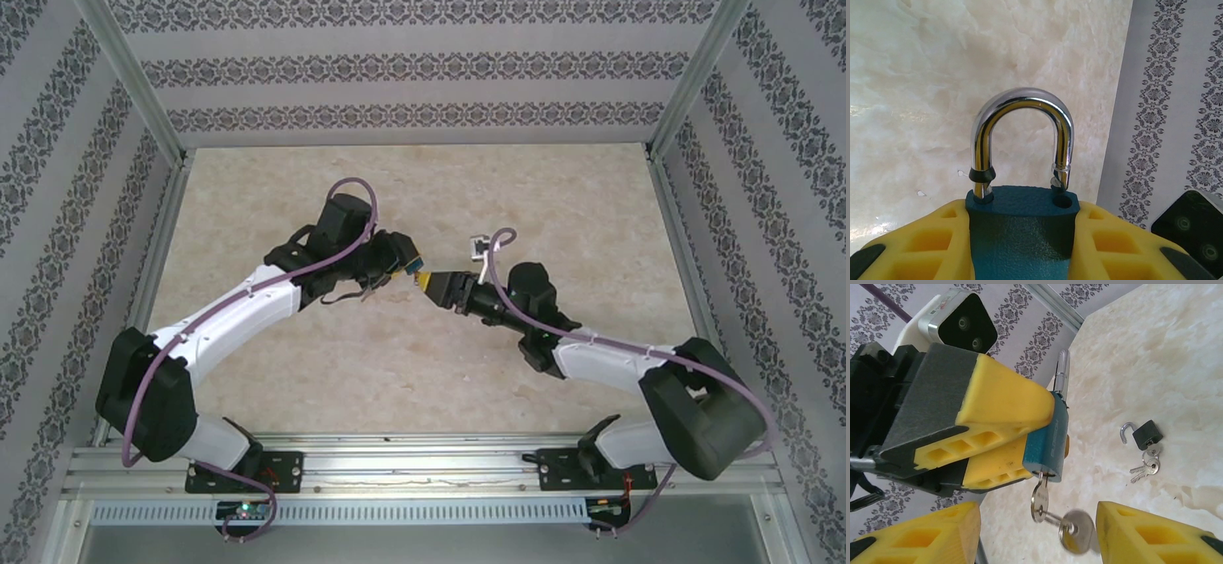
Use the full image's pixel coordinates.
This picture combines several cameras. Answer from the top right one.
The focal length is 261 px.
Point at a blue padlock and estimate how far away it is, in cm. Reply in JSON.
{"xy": [1022, 227], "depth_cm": 7.6}
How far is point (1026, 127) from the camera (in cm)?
38.7
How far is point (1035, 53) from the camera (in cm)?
37.8
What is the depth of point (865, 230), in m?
0.230
